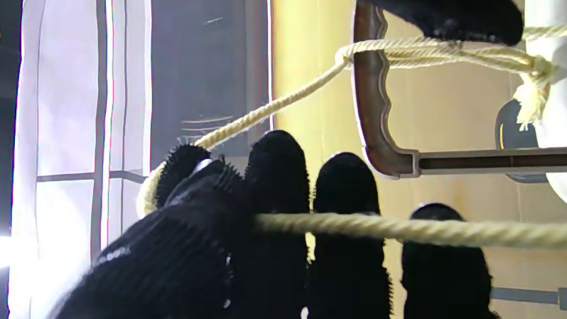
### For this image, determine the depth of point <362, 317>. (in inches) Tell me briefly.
4.4 in.

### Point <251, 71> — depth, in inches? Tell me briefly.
19.7 in from the camera.

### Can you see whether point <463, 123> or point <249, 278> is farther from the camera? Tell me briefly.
Point <463, 123> sits farther back.

